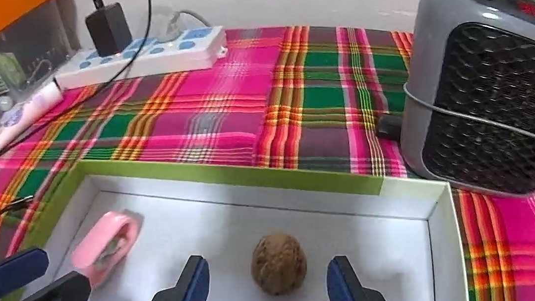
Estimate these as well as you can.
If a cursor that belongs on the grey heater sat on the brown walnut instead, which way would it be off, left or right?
left
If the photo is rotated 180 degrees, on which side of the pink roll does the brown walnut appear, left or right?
left
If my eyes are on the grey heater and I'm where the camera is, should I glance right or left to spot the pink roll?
left
